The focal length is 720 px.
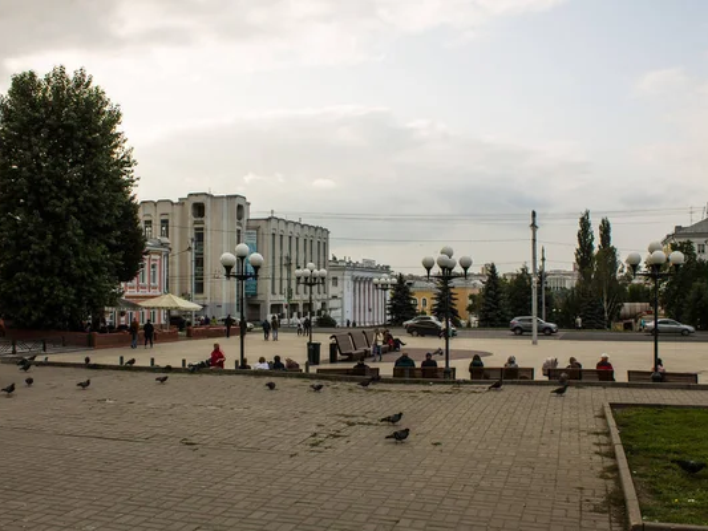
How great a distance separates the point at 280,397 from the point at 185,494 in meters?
7.50

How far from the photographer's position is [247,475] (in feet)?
30.5

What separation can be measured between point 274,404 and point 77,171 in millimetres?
23812

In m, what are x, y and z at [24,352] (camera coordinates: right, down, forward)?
(-13.79, 3.64, 29.95)

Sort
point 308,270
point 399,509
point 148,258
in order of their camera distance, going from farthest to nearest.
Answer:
point 148,258, point 308,270, point 399,509

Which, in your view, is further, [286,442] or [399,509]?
[286,442]

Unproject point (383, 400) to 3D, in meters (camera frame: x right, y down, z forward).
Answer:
(0.63, 2.91, 15.61)

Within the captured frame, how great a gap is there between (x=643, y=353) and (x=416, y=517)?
26.1 metres

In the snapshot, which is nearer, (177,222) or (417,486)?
(417,486)

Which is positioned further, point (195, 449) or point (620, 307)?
point (620, 307)

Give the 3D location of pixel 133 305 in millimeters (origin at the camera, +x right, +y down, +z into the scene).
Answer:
(-13244, 2436, 43121)

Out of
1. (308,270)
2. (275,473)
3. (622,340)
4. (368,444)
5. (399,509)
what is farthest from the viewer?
(622,340)

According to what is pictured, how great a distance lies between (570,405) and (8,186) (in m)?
29.3

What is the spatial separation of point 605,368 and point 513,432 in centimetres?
795

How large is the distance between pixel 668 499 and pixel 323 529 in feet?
12.2

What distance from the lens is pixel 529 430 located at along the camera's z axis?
12.1 meters

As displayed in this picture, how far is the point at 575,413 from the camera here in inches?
541

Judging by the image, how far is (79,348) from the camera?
33.4 metres

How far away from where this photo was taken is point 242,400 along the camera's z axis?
15570mm

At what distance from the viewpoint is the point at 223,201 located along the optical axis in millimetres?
71389

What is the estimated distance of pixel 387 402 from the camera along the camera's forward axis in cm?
1522

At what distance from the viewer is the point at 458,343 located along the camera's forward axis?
3862 centimetres

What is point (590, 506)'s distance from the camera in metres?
7.93
